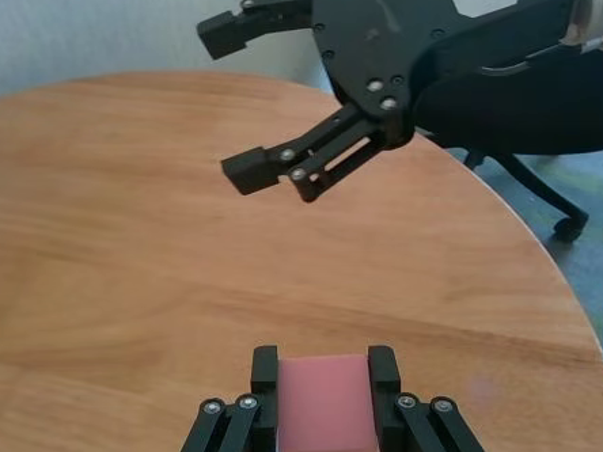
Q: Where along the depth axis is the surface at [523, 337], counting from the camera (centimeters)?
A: 30.0 centimeters
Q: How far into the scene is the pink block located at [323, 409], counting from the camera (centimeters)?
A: 16.2 centimeters
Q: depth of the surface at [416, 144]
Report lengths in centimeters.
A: 41.5 centimeters
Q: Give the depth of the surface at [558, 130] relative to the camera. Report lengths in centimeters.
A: 100.9 centimeters
